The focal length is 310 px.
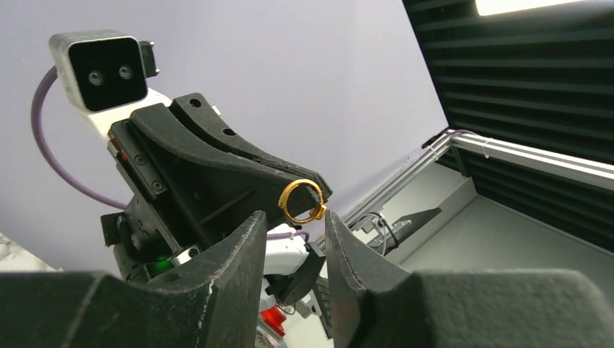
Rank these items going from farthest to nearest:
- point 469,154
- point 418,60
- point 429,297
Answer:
point 469,154
point 418,60
point 429,297

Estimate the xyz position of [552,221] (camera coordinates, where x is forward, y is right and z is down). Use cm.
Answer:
(267.2, 209.2, 37.7)

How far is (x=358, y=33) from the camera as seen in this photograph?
709 millimetres

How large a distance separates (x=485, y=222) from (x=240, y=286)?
3494 millimetres

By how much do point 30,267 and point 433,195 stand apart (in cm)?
322.7

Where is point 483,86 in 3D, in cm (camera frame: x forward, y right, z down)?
(247.8, 138.0, -72.4)

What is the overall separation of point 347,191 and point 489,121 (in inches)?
95.00

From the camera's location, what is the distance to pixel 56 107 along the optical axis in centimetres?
57.2

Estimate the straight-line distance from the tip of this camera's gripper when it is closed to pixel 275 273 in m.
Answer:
0.33

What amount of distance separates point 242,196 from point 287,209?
0.122 feet

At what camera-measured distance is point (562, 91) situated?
6.566 feet

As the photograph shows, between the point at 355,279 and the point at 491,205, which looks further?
the point at 491,205

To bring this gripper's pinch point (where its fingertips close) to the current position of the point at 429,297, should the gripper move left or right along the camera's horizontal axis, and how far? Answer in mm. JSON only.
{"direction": "right", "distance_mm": 20}

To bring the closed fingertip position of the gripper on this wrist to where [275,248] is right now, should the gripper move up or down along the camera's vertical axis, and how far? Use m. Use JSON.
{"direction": "down", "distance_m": 0.075}

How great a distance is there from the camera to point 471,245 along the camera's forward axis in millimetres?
2993

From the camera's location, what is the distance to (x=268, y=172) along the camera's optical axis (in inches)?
6.33

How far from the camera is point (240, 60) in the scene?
65.0 centimetres

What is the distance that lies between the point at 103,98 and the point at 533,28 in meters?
2.36

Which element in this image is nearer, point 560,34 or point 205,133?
point 205,133

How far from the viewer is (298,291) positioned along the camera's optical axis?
0.49 meters

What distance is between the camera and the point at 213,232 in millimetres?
190

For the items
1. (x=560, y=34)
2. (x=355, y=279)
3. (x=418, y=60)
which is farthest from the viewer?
(x=560, y=34)

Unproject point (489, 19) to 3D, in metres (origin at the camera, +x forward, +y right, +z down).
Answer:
(2.036, 1.175, -1.034)

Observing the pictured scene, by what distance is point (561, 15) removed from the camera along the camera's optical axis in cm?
170.4

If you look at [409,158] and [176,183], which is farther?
[409,158]

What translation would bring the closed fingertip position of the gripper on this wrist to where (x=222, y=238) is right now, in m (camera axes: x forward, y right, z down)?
(0.043, -0.046, 0.018)

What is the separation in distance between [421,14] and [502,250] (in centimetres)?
216.4
